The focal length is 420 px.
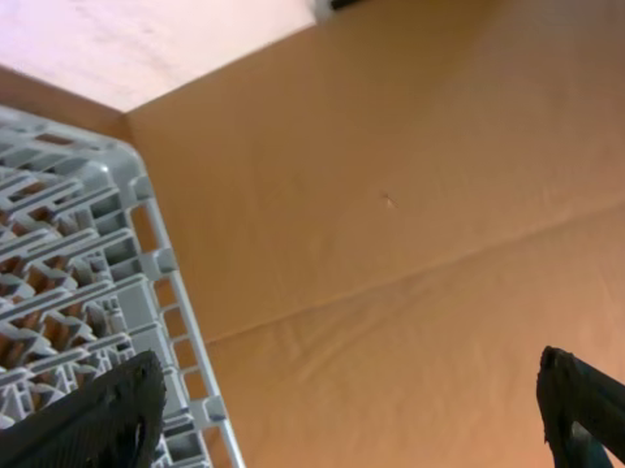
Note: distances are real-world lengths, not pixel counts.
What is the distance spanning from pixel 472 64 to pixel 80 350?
0.59m

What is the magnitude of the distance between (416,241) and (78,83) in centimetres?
51.8

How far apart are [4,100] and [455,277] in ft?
1.97

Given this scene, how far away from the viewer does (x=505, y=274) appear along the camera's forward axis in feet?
1.88

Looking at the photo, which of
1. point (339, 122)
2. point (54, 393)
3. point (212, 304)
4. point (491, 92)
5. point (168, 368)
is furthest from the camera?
point (212, 304)

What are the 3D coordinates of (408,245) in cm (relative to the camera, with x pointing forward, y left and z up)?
(60.7, -14.0, -1.6)

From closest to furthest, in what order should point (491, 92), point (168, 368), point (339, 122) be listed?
1. point (168, 368)
2. point (491, 92)
3. point (339, 122)

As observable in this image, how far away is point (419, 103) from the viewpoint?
595 mm

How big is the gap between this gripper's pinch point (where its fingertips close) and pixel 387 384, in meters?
0.57

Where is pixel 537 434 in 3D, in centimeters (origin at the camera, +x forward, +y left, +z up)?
(56.5, -31.4, -28.1)

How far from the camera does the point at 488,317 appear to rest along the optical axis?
0.58 metres

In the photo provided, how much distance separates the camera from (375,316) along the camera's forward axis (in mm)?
623

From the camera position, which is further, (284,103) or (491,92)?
(284,103)

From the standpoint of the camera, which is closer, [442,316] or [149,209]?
[149,209]

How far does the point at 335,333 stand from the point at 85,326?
332 mm

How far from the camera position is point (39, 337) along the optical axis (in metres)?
0.41

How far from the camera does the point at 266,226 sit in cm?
66.3

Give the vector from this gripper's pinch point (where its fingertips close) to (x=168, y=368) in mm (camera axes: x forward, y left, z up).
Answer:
(419, 176, -126)

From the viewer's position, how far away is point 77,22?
0.49 meters

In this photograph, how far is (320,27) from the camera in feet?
2.08

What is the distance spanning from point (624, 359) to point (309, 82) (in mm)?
588

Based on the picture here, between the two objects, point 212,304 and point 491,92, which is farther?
point 212,304

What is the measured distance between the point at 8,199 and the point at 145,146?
316mm

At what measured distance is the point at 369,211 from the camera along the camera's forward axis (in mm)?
620

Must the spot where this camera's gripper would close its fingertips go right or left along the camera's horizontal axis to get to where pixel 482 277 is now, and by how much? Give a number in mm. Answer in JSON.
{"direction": "right", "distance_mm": 234}

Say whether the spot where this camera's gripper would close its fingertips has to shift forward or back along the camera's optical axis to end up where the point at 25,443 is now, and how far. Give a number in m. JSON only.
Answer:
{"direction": "back", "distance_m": 0.032}

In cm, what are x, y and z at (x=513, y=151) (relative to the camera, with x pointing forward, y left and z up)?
(56.2, -27.8, 11.4)
